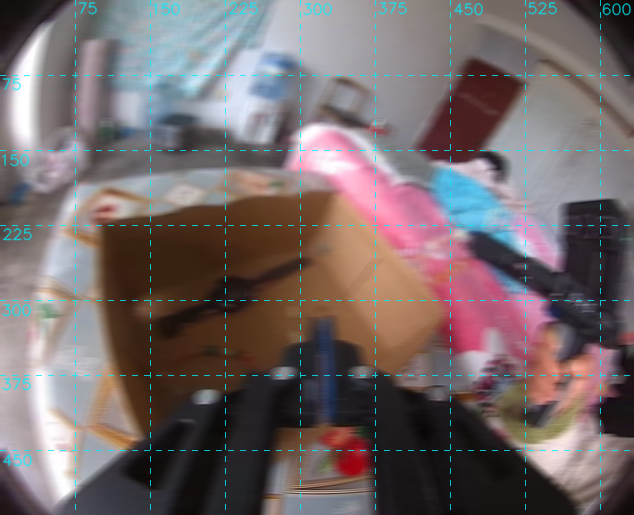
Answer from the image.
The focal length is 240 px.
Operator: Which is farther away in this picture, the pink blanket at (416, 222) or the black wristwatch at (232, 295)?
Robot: The pink blanket.
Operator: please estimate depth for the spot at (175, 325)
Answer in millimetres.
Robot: 227 millimetres.
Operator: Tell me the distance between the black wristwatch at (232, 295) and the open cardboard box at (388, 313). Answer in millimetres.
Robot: 193 millimetres.
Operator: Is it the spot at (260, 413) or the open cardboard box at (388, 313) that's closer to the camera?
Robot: The spot at (260, 413).
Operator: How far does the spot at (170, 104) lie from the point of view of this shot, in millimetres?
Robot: 1153 millimetres.
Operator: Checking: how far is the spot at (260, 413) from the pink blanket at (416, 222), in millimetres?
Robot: 584 millimetres.
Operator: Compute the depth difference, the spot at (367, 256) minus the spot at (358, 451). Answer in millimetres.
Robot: 93 millimetres.
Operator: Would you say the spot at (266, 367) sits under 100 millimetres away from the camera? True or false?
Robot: False.
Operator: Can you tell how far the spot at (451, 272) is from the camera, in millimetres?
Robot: 471 millimetres.
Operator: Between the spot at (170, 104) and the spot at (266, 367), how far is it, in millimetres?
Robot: 1779 millimetres.
